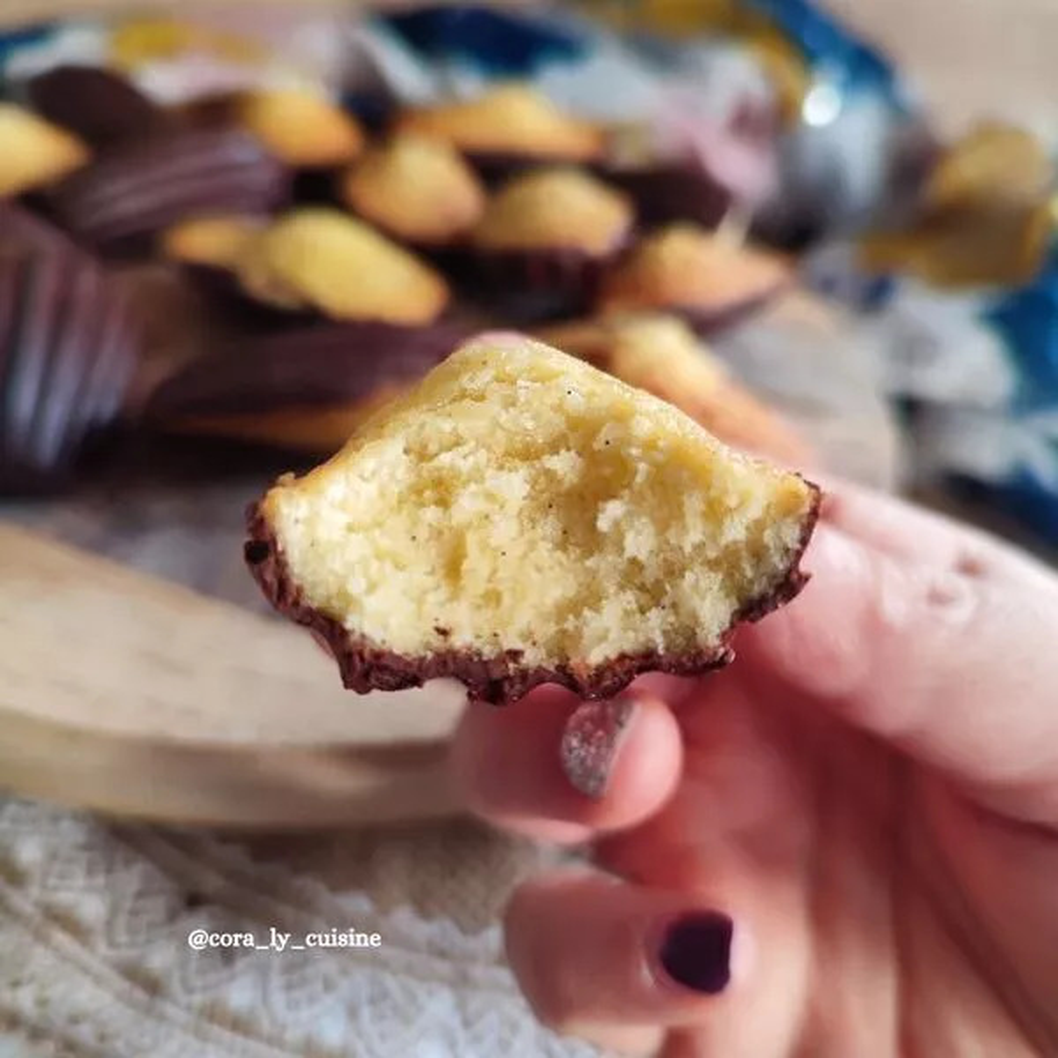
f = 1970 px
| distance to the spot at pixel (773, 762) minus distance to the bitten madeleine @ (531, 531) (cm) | 7 |
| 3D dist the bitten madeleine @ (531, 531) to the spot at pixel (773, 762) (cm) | 8 |
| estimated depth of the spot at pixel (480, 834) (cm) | 24 |
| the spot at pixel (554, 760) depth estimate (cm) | 21 |
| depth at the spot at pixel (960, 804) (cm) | 22 |
